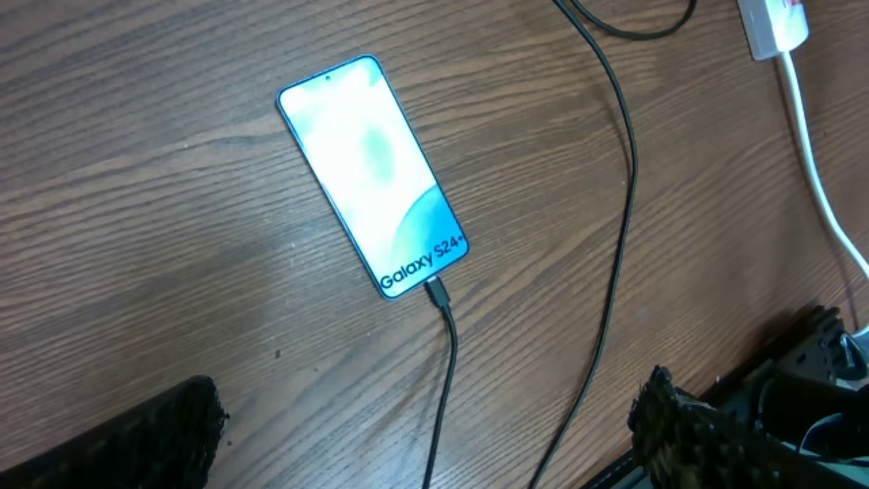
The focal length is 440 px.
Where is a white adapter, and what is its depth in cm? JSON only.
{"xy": [789, 34], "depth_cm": 43.7}
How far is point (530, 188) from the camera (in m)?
0.357
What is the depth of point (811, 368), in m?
0.466
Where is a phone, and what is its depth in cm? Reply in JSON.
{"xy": [340, 107], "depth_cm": 29.4}
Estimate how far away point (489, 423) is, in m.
0.346
